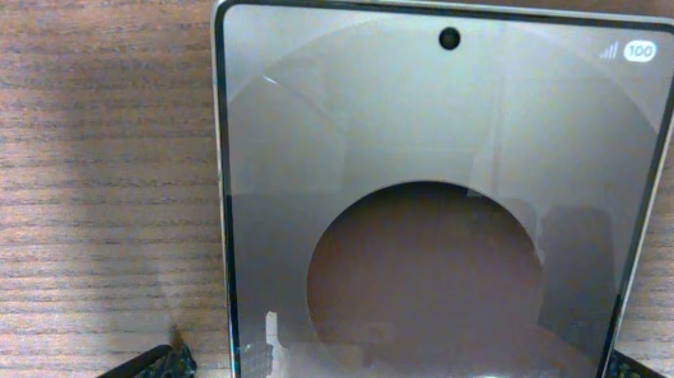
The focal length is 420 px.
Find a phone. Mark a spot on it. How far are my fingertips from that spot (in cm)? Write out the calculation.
Where the fingertips would meet: at (383, 370), depth ≈ 9.5 cm
Phone: at (445, 130), depth ≈ 7.8 cm
Ahead = object depth - fingertip depth = 7.8 - 9.5 = -1.7 cm
Right of the fingertips ≈ 1.2 cm
Down from the fingertips ≈ -5.1 cm
Total distance = √(ahead² + right² + down²) = √((-1.7)² + 1.2² + (-5.1)²) = 5.5 cm
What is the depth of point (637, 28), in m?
0.073
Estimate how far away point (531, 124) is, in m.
0.077
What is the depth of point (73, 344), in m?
0.095
